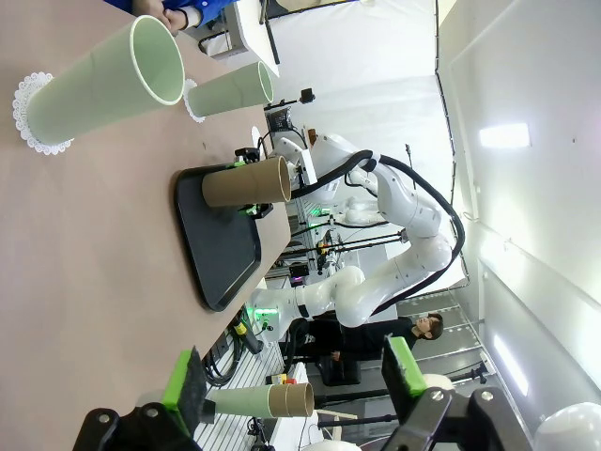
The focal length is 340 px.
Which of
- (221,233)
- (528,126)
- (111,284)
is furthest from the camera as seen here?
(528,126)

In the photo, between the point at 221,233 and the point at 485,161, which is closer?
the point at 221,233

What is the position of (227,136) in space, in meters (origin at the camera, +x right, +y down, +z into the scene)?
(-0.183, -0.260, 0.894)

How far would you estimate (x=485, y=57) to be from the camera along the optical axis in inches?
112.32

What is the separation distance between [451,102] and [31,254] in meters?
4.362

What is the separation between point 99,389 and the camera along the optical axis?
0.291 meters

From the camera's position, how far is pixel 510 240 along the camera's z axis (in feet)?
10.420

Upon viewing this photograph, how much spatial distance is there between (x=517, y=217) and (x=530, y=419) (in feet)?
7.549

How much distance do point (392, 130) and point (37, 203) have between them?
12.048 feet

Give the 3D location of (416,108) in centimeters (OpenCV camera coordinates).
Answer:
(133.3, -135.1, 340.3)

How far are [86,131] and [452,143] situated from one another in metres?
4.022

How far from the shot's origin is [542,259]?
2618 mm

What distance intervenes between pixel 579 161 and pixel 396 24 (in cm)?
208.5

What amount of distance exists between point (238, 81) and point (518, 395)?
4308mm

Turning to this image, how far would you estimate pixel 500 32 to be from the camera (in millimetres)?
2423

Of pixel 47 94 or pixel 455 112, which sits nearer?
pixel 47 94

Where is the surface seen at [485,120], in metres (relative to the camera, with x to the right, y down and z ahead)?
(2.110, -1.227, 3.214)

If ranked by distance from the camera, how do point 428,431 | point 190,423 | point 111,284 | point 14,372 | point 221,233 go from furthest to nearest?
1. point 221,233
2. point 111,284
3. point 14,372
4. point 190,423
5. point 428,431

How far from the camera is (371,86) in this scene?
3.273 metres

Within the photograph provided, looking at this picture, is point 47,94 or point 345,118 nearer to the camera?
point 47,94

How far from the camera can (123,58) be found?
209 millimetres

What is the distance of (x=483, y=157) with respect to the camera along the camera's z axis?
11.445 ft

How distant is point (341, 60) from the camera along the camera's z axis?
3043mm
